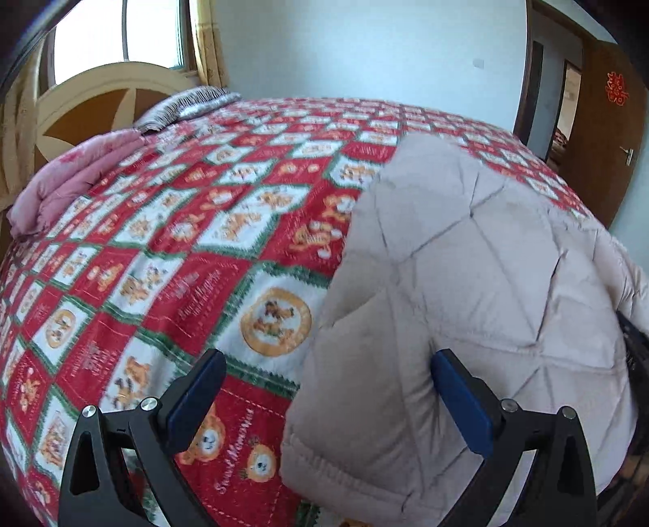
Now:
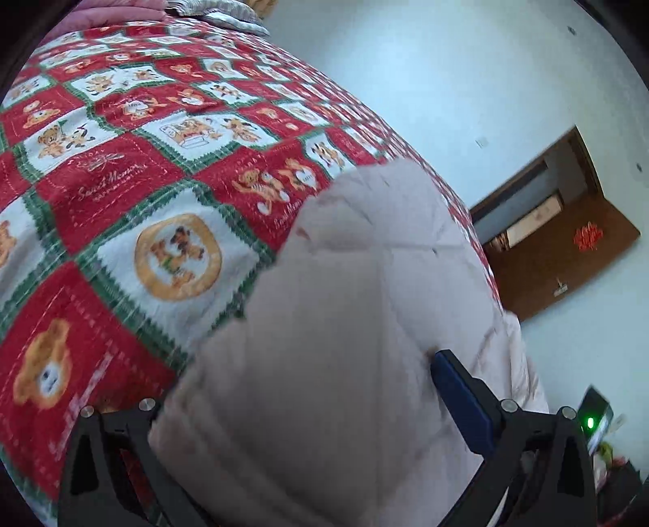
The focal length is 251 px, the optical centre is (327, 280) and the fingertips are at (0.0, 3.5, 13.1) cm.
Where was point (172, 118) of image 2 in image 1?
[216, 223]
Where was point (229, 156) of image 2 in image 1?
[277, 228]
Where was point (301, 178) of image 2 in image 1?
[344, 209]
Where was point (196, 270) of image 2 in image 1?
[293, 325]
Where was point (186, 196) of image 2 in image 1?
[260, 277]
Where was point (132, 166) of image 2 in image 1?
[208, 276]
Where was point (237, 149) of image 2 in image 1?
[280, 218]
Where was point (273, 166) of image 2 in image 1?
[315, 213]
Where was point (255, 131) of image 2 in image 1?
[286, 193]
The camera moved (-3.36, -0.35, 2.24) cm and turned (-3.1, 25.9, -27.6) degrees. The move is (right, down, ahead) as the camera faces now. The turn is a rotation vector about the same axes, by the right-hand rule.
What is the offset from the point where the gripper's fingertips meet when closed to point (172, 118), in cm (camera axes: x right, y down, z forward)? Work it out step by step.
In image 1: (216, 223)
Lens distortion: too large to triangulate
Depth ~ 16.3 cm
Right of the camera ~ -14.2 cm
Down from the camera ~ -14.9 cm
Offset = (right, down, depth) - fingertips = (-14.2, -14.9, 16.3) - (0.0, 3.5, 13.1) = (-14.2, -18.4, 3.2) cm
If I closed now, would that point be between the fingertips? no
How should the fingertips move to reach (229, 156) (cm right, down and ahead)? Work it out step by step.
In image 1: (277, 228)
Lens distortion: too large to triangulate
Depth ~ 18.0 cm
Right of the camera ~ -8.2 cm
Down from the camera ~ -10.3 cm
Offset = (right, down, depth) - fingertips = (-8.2, -10.3, 18.0) - (0.0, 3.5, 13.1) = (-8.2, -13.8, 4.9) cm
If I closed now, would that point be between the fingertips? no
